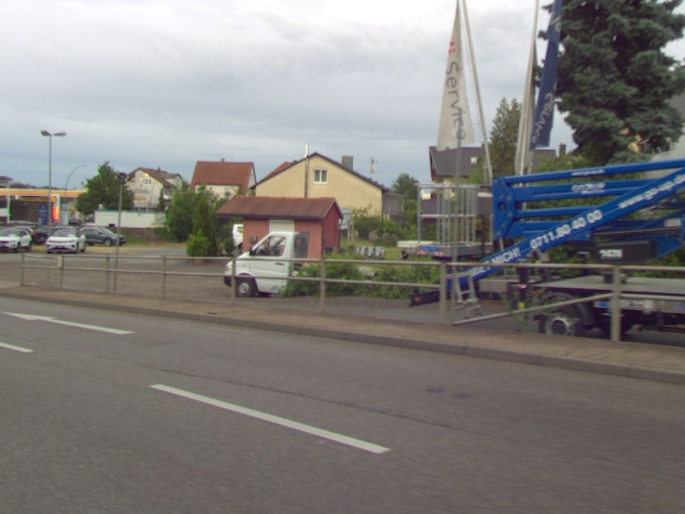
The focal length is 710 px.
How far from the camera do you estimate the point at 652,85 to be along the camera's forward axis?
16.1 m

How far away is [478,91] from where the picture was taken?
16737mm

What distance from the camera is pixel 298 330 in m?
10.4

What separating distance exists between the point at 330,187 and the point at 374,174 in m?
9.30

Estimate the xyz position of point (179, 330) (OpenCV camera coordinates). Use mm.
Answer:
(-2574, 1114, 11403)

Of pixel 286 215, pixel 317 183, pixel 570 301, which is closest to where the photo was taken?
pixel 570 301

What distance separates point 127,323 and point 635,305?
27.1ft

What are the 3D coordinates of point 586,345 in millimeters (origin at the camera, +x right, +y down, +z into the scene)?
(2784, 968, 7957)

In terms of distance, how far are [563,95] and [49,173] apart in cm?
4294

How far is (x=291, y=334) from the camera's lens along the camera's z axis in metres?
10.4

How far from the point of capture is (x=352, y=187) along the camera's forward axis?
64.5 m

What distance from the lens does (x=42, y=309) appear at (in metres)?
15.4

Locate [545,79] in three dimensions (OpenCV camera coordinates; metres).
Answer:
(4.63, -3.91, 15.64)

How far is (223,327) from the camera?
11450 mm

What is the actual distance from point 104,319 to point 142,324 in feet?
3.84

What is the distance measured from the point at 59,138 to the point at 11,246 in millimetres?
8733

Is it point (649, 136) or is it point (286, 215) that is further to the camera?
point (286, 215)

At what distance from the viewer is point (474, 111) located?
16740 mm

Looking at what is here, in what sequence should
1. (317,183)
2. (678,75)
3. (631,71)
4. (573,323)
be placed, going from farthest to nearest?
(317,183)
(631,71)
(678,75)
(573,323)

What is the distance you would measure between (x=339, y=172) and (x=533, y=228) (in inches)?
2119

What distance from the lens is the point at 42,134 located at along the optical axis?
162 feet

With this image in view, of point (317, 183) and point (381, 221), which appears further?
point (317, 183)

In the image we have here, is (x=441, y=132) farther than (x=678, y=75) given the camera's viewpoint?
Yes
